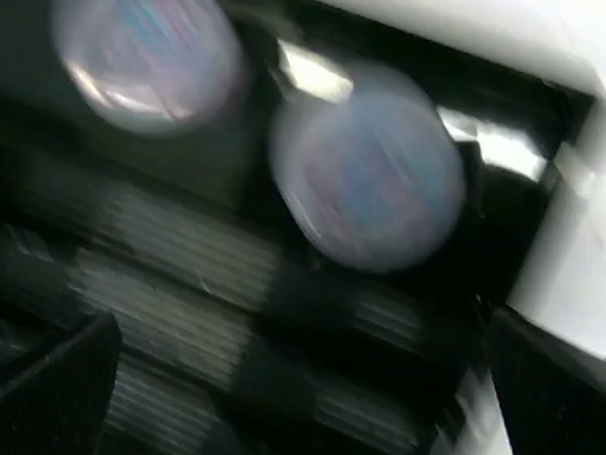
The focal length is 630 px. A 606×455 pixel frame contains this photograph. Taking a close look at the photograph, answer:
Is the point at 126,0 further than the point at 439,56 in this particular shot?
No

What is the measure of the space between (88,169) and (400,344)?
0.152m

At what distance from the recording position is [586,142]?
0.796ft

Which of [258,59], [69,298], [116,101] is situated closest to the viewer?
[116,101]

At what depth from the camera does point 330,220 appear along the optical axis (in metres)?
0.221

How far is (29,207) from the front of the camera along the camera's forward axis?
281mm

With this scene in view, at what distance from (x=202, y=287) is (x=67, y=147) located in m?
0.085

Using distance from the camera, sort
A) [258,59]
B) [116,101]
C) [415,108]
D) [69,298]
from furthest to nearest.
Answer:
[69,298]
[258,59]
[116,101]
[415,108]

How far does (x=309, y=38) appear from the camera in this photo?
251 mm

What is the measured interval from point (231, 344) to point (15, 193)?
0.390ft

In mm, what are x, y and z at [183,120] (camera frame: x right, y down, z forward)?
(-44, -39, 230)

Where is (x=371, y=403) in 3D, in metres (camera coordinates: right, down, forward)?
(0.029, 0.073, 0.261)

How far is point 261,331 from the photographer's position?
0.874 feet

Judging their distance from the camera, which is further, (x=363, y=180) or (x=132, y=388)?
(x=132, y=388)

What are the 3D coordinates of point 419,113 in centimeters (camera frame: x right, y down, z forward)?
(3.7, -3.7, 20.2)

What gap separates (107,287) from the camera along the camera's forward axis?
280 millimetres

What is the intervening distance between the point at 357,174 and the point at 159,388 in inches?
5.54

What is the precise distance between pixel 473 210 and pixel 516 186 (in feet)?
0.060

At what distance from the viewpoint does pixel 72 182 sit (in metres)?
0.275

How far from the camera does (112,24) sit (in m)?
0.223

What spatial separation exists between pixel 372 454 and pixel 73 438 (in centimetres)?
16.8

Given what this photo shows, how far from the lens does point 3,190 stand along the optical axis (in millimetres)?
282

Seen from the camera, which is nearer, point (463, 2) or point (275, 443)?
point (463, 2)
